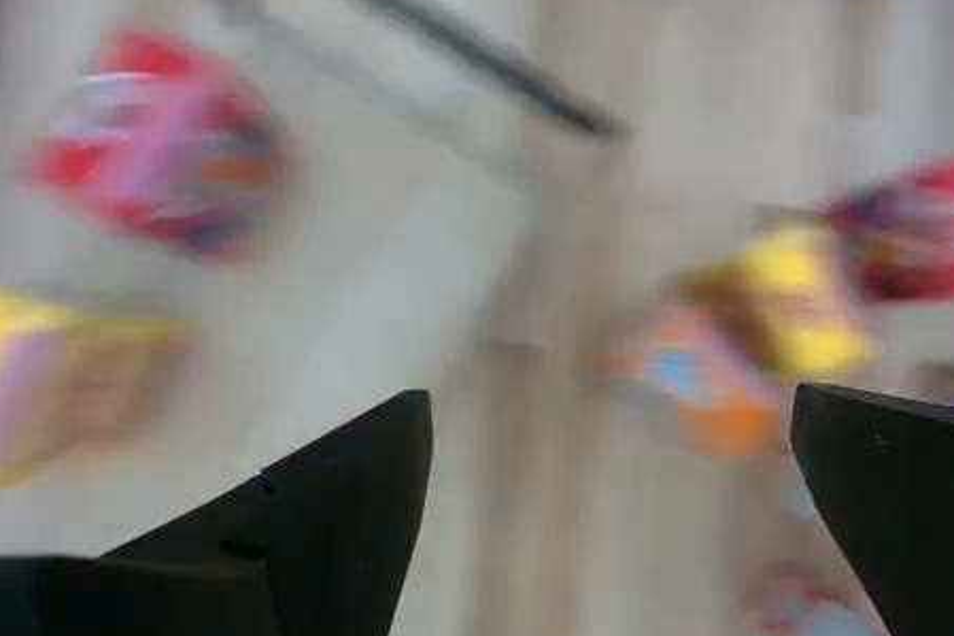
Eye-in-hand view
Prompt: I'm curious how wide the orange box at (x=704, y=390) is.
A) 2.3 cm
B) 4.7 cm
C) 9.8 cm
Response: B

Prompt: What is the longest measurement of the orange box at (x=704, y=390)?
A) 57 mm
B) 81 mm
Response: B

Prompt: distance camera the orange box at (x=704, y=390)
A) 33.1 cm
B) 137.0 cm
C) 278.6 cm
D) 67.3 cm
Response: A

